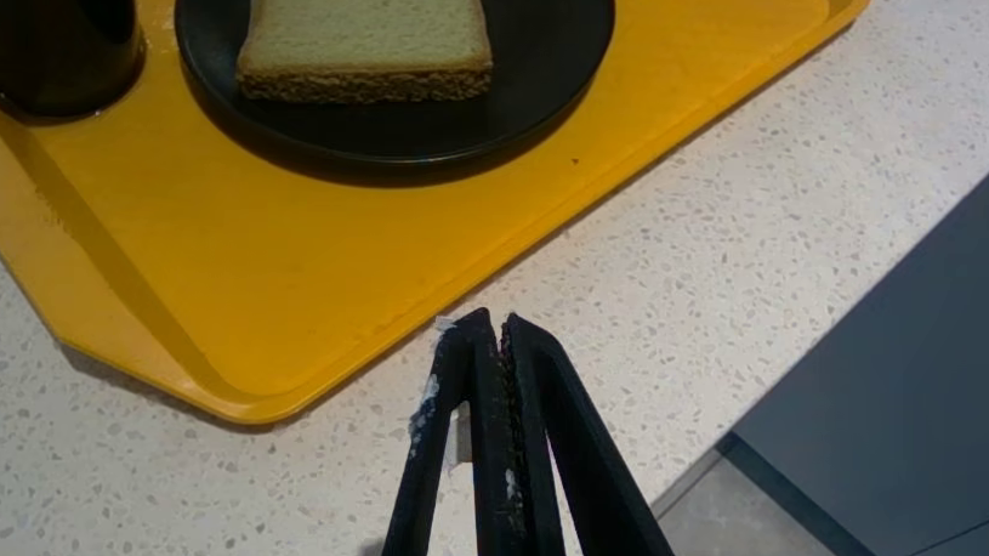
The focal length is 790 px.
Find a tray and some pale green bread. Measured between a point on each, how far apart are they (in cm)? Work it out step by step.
Tray: pixel (226, 271), depth ~ 31.3 cm
Pale green bread: pixel (367, 34), depth ~ 34.4 cm
Offset across the image ~ 12.1 cm
Depth offset = 34.4 - 31.3 = 3.1 cm
Straight-line distance = sqrt(offset across the image**2 + depth offset**2) = sqrt(12.1**2 + 3.1**2) = 12.5 cm
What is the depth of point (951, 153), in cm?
34.8
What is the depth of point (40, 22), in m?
0.300
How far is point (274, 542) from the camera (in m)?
0.265
